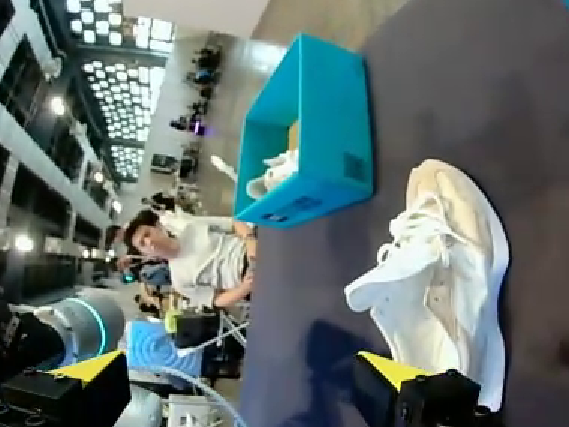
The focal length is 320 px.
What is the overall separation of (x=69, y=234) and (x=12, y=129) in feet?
9.877

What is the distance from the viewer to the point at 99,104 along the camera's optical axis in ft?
21.476

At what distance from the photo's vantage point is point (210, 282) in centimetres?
161.3

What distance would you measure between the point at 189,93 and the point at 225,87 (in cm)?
112.9

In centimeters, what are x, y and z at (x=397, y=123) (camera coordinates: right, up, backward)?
(18.3, 14.5, -47.0)

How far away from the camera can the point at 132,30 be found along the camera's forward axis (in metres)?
5.527

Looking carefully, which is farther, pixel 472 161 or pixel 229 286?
pixel 229 286

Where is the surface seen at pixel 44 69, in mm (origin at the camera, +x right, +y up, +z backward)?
(-5220, 3468, -5045)

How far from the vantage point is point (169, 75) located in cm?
633.3

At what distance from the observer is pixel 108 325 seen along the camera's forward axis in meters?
0.395

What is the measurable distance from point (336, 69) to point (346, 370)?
525 mm

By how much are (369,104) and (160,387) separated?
14.859 feet

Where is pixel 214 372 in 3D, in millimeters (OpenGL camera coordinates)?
(-766, -1820, -3227)

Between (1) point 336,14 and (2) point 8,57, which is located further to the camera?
(2) point 8,57

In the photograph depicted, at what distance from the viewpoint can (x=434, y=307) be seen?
0.228 m

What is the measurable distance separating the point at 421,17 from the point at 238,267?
4.611 feet

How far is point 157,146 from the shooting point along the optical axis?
673.5 cm

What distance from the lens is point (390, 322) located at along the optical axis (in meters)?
0.285

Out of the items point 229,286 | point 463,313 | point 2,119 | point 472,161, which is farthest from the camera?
point 2,119

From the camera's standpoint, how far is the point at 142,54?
6.231 m

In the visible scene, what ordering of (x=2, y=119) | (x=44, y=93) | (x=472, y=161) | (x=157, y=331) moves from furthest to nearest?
(x=44, y=93), (x=2, y=119), (x=157, y=331), (x=472, y=161)

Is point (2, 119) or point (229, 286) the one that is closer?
point (229, 286)

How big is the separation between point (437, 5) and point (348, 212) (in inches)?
15.98
